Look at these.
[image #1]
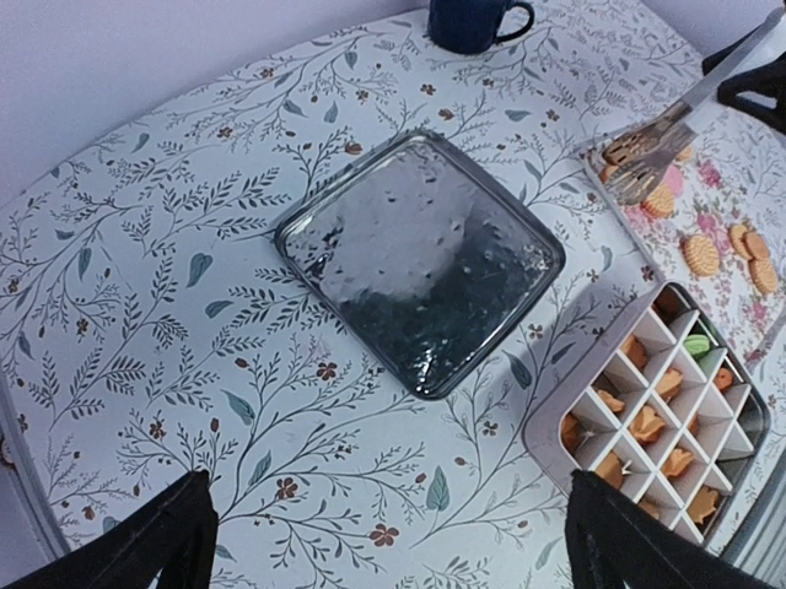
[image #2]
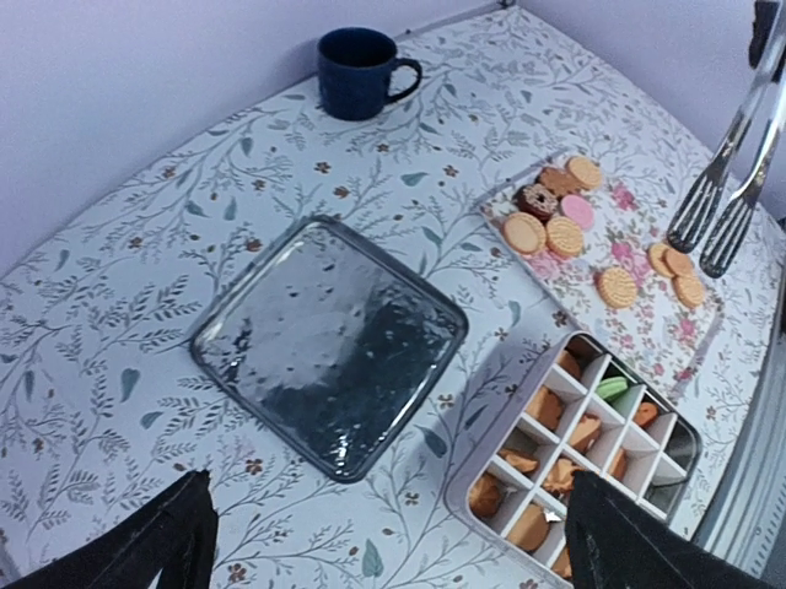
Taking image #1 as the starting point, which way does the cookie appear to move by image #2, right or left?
left
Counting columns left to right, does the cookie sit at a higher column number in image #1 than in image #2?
yes
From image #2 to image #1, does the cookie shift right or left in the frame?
right
